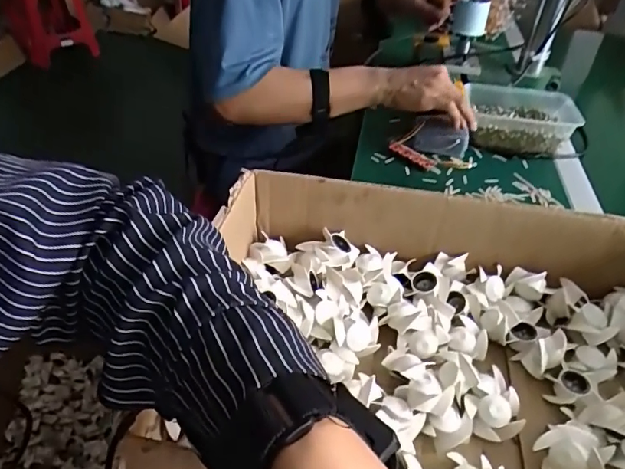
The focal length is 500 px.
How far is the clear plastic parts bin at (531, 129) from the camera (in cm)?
80.5
